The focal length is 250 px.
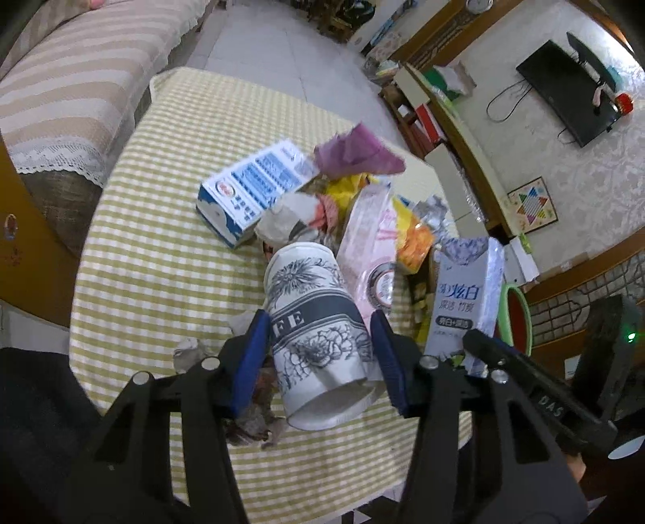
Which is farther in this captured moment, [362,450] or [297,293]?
[362,450]

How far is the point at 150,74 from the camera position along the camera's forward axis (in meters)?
0.342

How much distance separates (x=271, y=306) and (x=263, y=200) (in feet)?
0.328

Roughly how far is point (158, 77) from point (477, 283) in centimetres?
49.3

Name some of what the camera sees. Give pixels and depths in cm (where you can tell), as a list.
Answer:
- table (161, 258): 16.2 cm
- blue-and-white carton (250, 190): 18.6 cm
- purple wrapper (359, 153): 18.0 cm
- paper coffee cup (319, 331): 9.9 cm
- striped sofa (81, 81)

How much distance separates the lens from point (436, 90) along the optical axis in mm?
1331

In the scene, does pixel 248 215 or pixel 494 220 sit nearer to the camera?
pixel 248 215

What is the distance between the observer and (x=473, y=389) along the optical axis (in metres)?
0.061

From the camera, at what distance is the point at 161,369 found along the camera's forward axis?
5.19 inches

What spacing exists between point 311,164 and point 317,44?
2.475 m

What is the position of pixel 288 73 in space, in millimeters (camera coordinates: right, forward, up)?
(-203, 1230, 1104)

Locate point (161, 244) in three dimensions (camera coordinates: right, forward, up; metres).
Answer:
(-0.125, 0.166, 0.007)

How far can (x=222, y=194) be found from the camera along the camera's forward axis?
172 millimetres

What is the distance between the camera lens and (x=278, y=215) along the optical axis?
5.98 inches

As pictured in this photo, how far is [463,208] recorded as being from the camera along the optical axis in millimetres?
1226

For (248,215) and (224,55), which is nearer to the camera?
(248,215)

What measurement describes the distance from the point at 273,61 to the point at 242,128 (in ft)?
4.875

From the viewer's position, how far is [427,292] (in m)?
0.256
